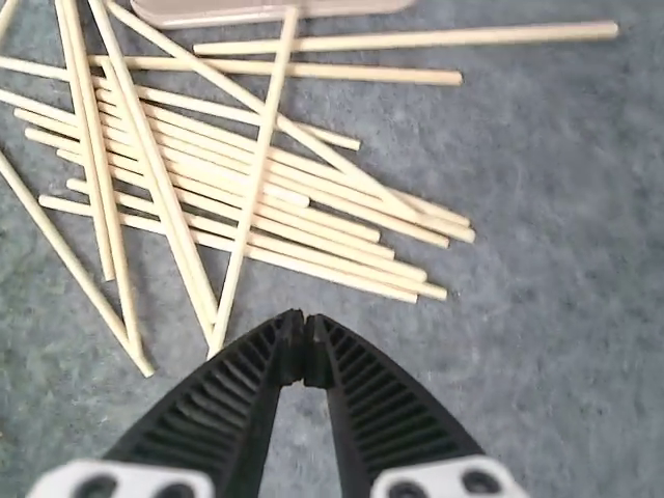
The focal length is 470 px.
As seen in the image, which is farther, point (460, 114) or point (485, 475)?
point (460, 114)

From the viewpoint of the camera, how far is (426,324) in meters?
0.222

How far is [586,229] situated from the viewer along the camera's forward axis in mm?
215

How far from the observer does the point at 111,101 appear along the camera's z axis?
0.759ft

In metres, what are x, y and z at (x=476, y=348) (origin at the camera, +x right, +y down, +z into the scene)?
(0.063, 0.046, 0.219)

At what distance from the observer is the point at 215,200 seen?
227 millimetres

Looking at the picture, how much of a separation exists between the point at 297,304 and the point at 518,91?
0.144 metres

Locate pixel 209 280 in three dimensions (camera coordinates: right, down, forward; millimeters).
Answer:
(-66, 15, 230)

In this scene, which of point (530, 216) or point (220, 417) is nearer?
point (220, 417)

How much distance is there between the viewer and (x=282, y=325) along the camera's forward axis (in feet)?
0.409

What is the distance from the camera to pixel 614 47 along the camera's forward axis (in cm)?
21.3

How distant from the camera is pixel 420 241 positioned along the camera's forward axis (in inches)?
8.72

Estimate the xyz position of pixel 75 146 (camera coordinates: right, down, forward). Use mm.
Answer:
(-132, -51, 233)

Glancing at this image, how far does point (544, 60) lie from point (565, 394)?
0.505 feet

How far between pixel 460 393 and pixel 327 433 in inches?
2.60

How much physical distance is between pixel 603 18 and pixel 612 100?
3.8 cm

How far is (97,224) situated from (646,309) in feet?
0.854

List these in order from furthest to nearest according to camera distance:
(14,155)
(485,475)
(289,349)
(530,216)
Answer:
(14,155) > (530,216) > (289,349) > (485,475)

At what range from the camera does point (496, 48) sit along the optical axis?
218 mm

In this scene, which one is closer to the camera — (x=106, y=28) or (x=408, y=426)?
(x=408, y=426)

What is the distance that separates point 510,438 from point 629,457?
2.11 inches

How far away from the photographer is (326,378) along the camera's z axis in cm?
11.6

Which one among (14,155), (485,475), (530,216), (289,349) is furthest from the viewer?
(14,155)
